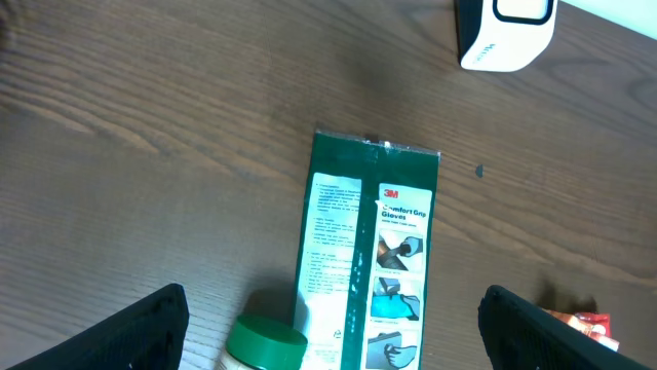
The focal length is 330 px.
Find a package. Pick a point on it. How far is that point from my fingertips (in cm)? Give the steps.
Where the fingertips would meet: pixel (327, 303), depth: about 9.5 cm
Package: pixel (373, 179), depth: about 35.3 cm
Forward = object depth - fingertip depth = 35.3 - 9.5 = 25.8 cm
Right of the fingertips: about 4.5 cm
Down from the fingertips: about -4.0 cm
Total distance = sqrt(forward^2 + right^2 + down^2) = sqrt(25.8^2 + 4.5^2 + (-4.0)^2) = 26.5 cm
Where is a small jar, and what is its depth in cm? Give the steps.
Position in the image: (265, 344)
Edge pixels: (227, 342), (307, 342)
Apparent size = 307 - 227 = 80 px
Physical size: about 6.5 cm
Distance = focal length * physical size / apparent size = 330 * 6.5 / 80 = 26.8 cm
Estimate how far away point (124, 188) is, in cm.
31.2
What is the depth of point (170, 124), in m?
0.328
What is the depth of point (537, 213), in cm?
39.1
